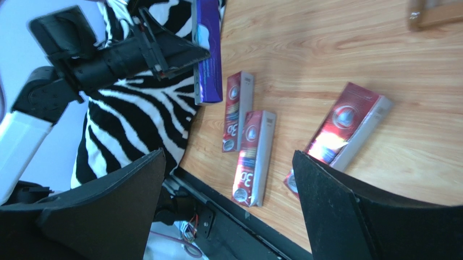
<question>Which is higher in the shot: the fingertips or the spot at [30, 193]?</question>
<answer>In the shot, the fingertips appear higher than the spot at [30, 193].</answer>
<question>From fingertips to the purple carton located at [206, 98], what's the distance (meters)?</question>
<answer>The purple carton located at [206, 98] is 0.252 m away.</answer>
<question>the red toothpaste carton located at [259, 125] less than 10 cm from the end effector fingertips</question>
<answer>No.</answer>
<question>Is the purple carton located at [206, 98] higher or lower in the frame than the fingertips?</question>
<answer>In the frame, the purple carton located at [206, 98] appears higher than the fingertips.</answer>
